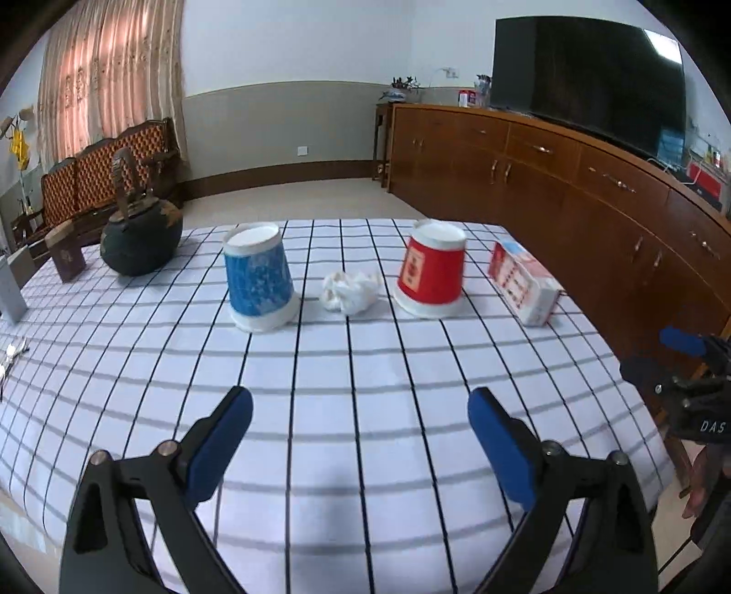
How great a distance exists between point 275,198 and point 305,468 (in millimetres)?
2141

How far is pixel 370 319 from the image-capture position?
26.7 cm

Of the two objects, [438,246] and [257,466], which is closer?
[257,466]

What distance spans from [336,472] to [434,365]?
0.388 feet

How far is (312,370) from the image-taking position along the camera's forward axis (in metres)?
0.218

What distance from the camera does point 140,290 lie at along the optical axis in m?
0.296

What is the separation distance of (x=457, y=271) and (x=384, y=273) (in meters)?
0.104

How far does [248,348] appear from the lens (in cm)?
23.3

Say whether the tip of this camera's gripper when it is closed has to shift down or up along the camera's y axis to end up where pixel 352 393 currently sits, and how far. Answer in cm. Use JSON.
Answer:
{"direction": "down", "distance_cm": 2.6}

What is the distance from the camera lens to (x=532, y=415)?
0.595 feet

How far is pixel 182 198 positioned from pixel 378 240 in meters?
2.410

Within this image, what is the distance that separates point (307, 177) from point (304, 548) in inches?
104.58

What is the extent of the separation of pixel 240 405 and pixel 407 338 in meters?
0.177

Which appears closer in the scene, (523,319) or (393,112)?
(523,319)

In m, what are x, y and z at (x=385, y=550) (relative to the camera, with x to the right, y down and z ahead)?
(0.016, 0.135, 0.115)

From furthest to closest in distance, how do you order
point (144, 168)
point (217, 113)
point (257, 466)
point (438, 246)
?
point (217, 113) → point (144, 168) → point (438, 246) → point (257, 466)

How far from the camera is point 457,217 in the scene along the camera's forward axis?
144.5 cm

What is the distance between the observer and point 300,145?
2133mm

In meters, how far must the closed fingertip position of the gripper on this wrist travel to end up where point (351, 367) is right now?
0.091

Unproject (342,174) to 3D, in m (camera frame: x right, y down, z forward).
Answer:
(-0.137, -1.306, 2.427)

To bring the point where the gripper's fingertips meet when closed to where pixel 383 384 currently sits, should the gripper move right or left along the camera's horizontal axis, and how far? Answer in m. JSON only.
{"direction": "right", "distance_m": 0.021}

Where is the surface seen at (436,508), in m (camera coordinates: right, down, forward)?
(0.048, 0.119, 0.135)

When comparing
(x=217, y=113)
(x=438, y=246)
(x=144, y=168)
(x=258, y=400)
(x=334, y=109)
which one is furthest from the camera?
(x=334, y=109)

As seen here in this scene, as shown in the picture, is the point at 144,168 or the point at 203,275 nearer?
the point at 203,275

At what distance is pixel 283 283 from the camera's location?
9.64 inches

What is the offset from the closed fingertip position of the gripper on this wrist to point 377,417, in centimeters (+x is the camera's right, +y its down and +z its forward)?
(1.5, 4.0, 5.6)

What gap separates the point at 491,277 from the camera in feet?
1.092
